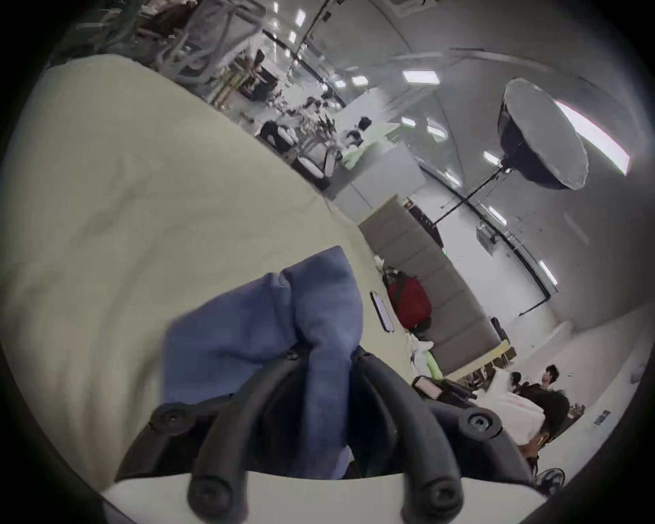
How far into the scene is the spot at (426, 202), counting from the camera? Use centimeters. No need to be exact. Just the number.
686
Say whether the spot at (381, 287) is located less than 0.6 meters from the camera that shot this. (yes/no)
no
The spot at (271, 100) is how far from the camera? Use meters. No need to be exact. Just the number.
4.76
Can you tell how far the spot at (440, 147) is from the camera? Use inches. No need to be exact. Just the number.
238
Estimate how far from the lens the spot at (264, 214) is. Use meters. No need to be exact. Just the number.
0.44
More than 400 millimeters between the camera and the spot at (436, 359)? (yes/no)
yes
